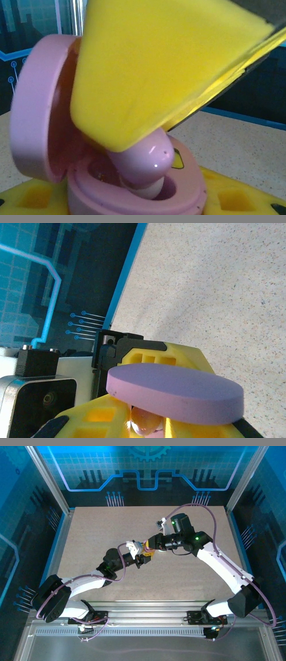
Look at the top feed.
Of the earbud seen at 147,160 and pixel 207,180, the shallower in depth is the earbud seen at 147,160.
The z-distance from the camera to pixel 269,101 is 62.3 centimetres.
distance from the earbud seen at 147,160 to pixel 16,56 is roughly 66.9 centimetres
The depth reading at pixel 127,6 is 3.8 centimetres.
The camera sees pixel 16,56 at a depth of 59.8 centimetres.
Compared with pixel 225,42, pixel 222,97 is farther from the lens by 63.5 centimetres.
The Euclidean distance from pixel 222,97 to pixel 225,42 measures 67.3 centimetres.
